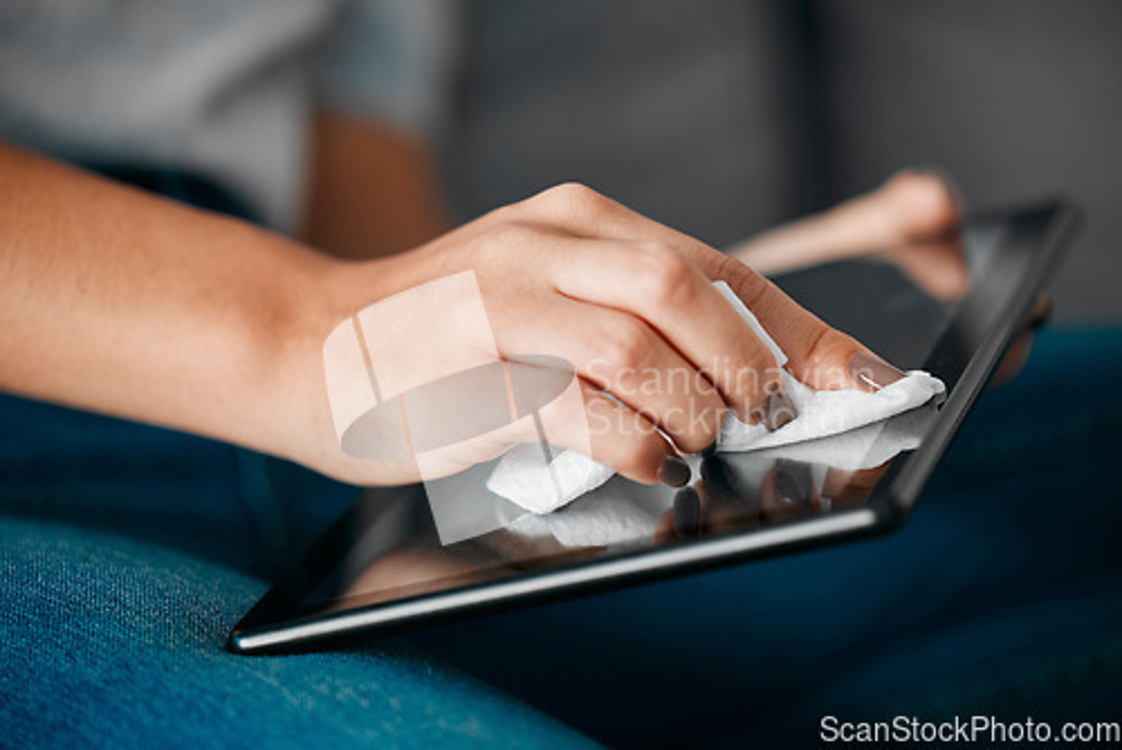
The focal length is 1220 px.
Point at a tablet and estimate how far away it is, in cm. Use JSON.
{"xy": [728, 490], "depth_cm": 33.0}
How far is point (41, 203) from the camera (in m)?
0.419
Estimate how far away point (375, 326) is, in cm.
36.4
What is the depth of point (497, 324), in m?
0.339
